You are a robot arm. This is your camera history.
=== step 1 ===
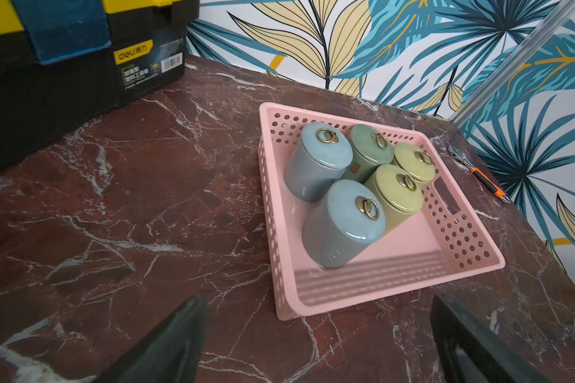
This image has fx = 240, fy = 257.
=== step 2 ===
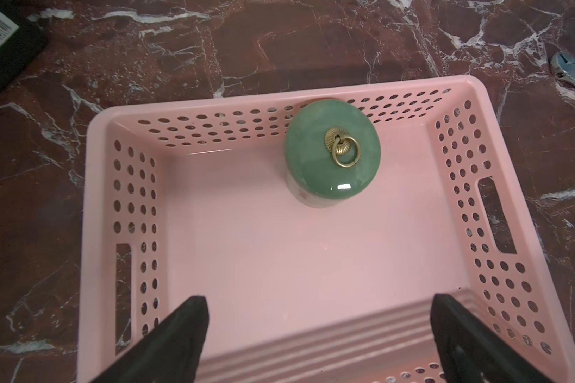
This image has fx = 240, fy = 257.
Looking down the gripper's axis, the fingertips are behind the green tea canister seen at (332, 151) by 10.3cm.
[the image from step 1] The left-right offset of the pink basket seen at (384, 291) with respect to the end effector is 6.6cm to the right.
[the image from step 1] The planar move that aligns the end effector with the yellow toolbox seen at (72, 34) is 22.5cm to the left and 9.5cm up.
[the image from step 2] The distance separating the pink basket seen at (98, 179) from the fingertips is 17.5cm.
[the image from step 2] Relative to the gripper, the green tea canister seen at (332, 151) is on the right.
